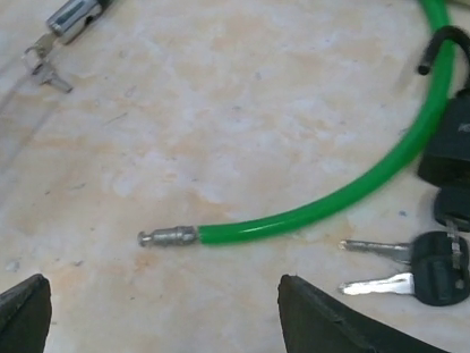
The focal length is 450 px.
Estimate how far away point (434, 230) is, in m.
0.24
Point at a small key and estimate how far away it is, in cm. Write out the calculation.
Location: (434, 279)
Opposite edges: (344, 292), (469, 276)
Apparent size = sqrt((469 - 344)^2 + (292 - 276)^2) = 126 px
Real size ≈ 6.1 cm
Distance = focal length * real size / apparent size = 450 * 6.1 / 126 = 21.8 cm
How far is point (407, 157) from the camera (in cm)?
25.6
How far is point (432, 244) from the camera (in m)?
0.23
